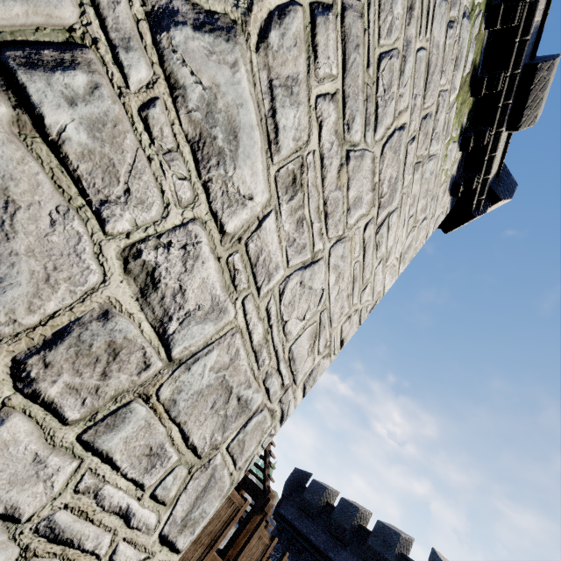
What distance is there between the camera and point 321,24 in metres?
2.02

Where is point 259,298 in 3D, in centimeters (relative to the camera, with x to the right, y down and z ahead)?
(-18, 15, 240)

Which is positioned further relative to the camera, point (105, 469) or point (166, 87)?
point (105, 469)

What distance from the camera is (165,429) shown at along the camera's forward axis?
2021 millimetres

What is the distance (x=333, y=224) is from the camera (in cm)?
297

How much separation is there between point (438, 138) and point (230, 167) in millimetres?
4581

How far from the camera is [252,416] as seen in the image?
288cm

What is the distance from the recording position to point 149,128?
137 cm

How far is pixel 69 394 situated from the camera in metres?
1.45

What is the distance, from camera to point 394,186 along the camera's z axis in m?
3.94

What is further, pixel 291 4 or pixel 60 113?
pixel 291 4

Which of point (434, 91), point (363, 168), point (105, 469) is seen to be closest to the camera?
point (105, 469)

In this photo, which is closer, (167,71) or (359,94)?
(167,71)

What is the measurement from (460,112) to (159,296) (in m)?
6.43

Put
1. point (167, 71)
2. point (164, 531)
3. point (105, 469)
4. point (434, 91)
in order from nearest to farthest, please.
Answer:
point (167, 71)
point (105, 469)
point (164, 531)
point (434, 91)

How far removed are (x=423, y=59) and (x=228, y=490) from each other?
546 centimetres

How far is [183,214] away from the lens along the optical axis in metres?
1.64

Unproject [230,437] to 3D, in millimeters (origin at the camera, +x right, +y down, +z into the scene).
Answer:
(-481, 1501, 2676)

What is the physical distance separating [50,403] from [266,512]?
31.4 ft

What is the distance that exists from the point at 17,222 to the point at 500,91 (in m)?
8.15

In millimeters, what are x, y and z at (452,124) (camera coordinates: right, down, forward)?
(3178, -2871, 5176)

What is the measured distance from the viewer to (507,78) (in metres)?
5.67

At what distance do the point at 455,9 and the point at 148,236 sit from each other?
16.6 feet
